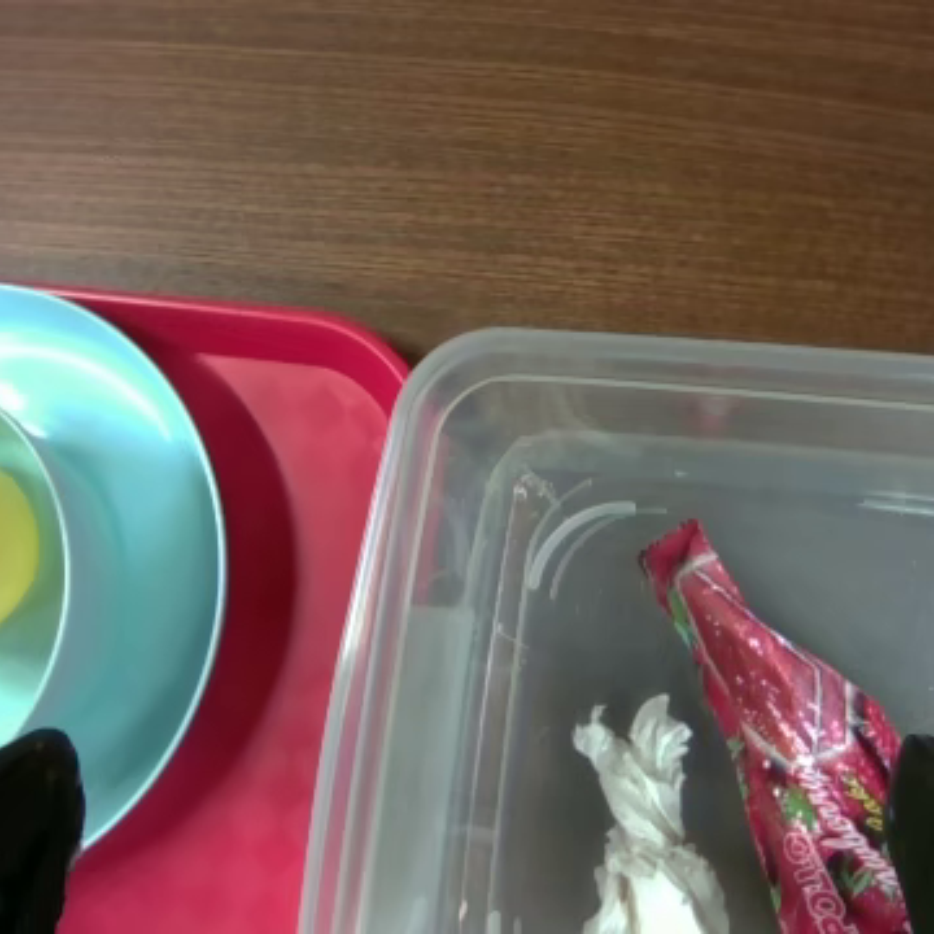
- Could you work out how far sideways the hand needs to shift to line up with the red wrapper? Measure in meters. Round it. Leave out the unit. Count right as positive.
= +0.08
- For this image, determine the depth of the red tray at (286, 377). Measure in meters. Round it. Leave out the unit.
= 0.26
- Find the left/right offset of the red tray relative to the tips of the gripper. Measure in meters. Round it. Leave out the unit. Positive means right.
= -0.06
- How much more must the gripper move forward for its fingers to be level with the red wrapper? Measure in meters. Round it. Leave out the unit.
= 0.09
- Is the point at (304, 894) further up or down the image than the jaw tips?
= down
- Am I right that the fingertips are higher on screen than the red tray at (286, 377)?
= no
